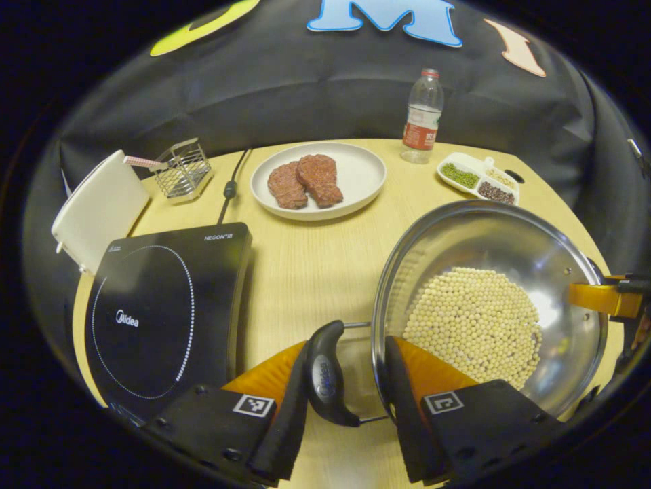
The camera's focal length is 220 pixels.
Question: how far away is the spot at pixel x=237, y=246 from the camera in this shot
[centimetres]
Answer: The camera sees the spot at pixel x=237, y=246 at a depth of 20.4 centimeters.

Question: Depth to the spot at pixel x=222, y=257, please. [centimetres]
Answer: The distance from the camera to the spot at pixel x=222, y=257 comes out to 19.5 centimeters.

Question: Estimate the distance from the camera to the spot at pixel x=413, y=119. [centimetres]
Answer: The camera sees the spot at pixel x=413, y=119 at a depth of 29.6 centimeters.

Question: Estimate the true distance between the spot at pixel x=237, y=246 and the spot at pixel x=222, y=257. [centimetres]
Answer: The segment joining the spot at pixel x=237, y=246 and the spot at pixel x=222, y=257 has a length of 2.0 centimeters.

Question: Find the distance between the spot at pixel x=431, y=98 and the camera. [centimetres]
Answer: In this image, the depth of the spot at pixel x=431, y=98 is roughly 24.8 centimeters.

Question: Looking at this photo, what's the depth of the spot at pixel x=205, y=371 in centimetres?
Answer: Along the camera's viewing axis, the spot at pixel x=205, y=371 is 12.3 centimeters out.

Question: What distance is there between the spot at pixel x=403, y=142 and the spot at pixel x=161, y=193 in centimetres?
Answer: The 3D distance between the spot at pixel x=403, y=142 and the spot at pixel x=161, y=193 comes to 54.3 centimeters.

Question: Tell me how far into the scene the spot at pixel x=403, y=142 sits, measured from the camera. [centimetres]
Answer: From the lens, the spot at pixel x=403, y=142 is about 34.7 centimeters away.

